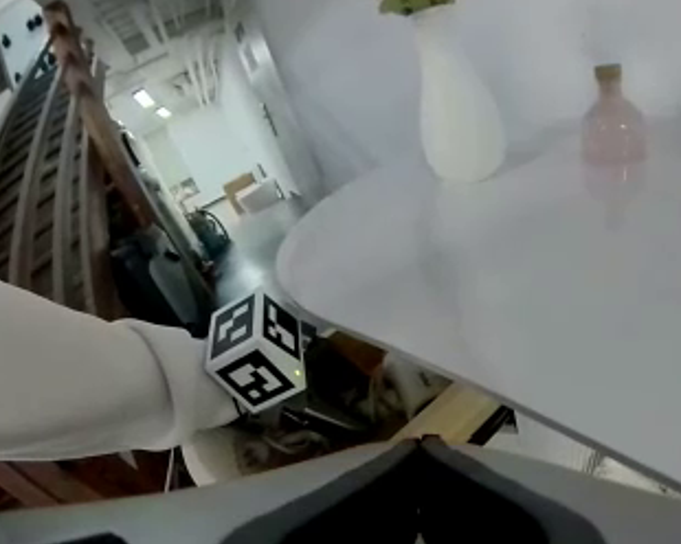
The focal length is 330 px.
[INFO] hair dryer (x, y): not in this picture
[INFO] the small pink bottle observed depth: 26.5 centimeters
